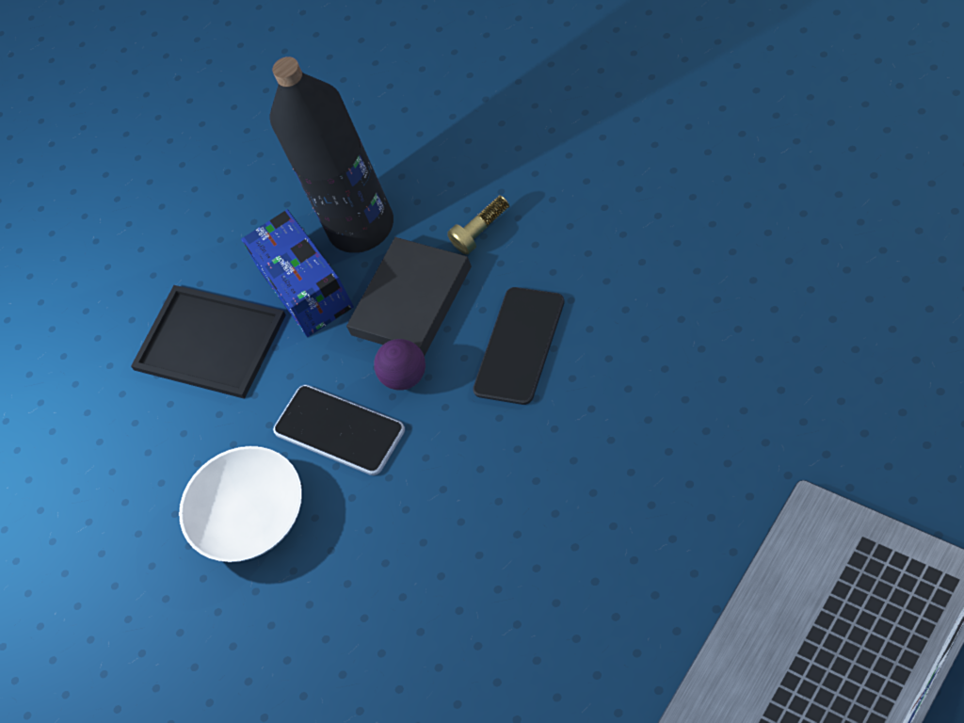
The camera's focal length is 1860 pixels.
range to the bolt at [476, 226]: 228 cm
the bolt at [476, 226] distance from the box at [409, 295]: 12 cm
the box at [409, 295] depth (from camera): 226 cm
viewer distance to the spot at [395, 281]: 227 cm
depth to the spot at [219, 648]: 210 cm
camera-to-tray at [209, 341] distance: 231 cm
lens-to-spot at [348, 165] distance: 221 cm
